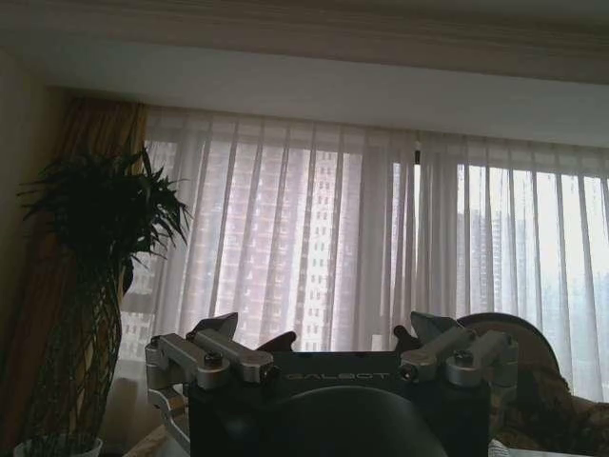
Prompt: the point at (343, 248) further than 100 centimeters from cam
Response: Yes.

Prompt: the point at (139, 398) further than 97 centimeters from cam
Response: Yes.

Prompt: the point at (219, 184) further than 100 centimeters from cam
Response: Yes.

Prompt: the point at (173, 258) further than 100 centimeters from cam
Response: Yes.

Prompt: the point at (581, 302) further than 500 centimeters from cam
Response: No.

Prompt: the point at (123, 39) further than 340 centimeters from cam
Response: No.

